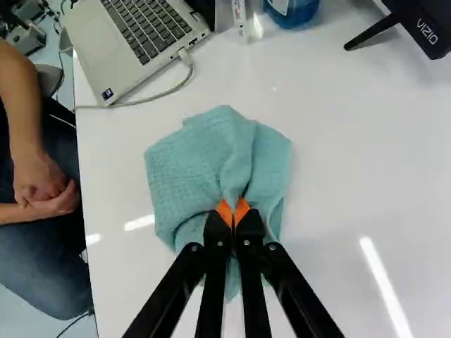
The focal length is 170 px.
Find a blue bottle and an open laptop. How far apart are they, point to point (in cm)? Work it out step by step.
Blue bottle: at (293, 11), depth: about 23.4 cm
Open laptop: at (149, 35), depth: about 28.7 cm
Difference in the image plane: about 23.2 cm
Depth difference = 28.7 - 23.4 = 5.3 cm
Distance = sqrt(difference in the image plane^2 + depth difference^2) = sqrt(23.2^2 + 5.3^2) = 23.8 cm
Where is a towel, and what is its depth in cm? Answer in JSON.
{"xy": [201, 165], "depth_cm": 17.5}
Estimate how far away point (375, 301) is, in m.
0.171
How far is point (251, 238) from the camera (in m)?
0.124
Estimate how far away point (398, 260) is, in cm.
17.5
